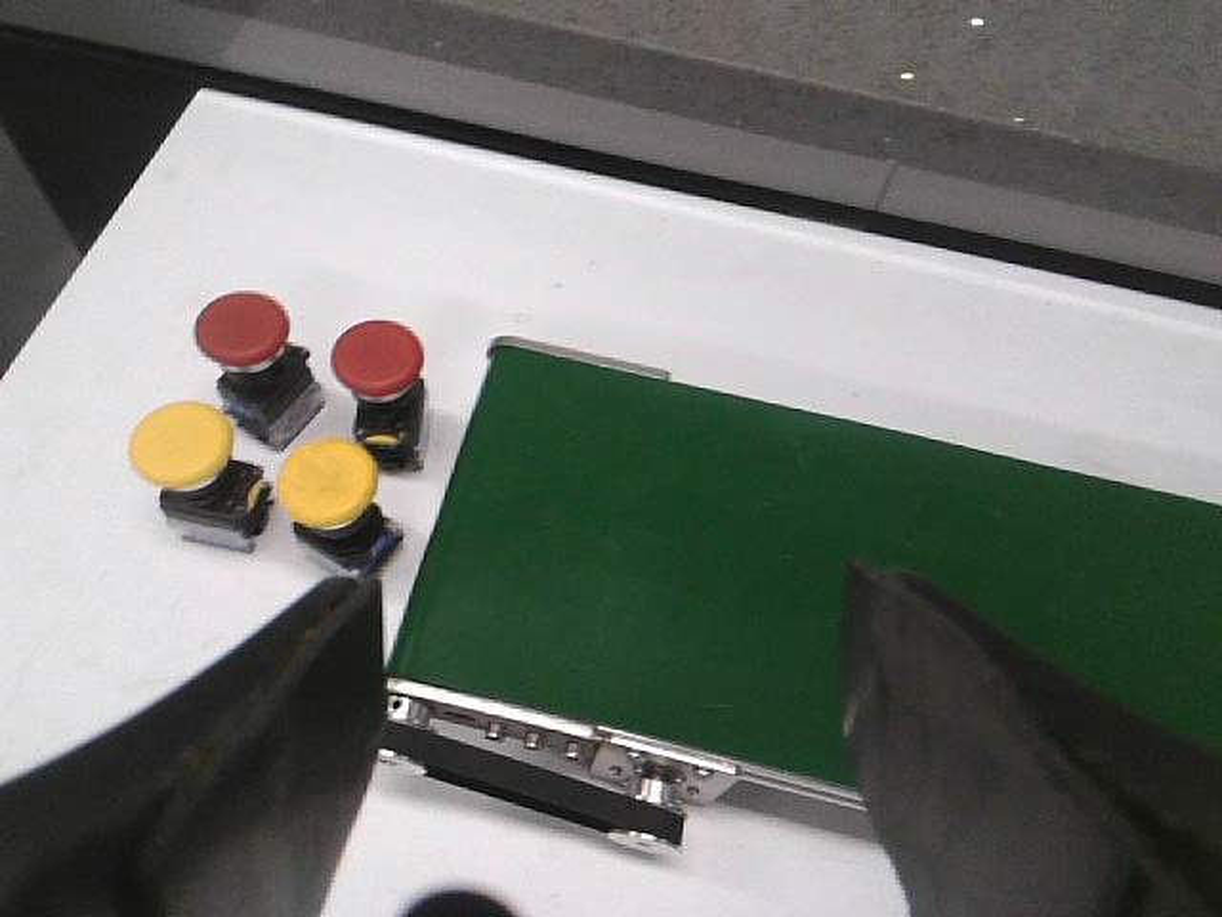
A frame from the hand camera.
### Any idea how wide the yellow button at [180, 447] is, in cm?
3.7 cm.

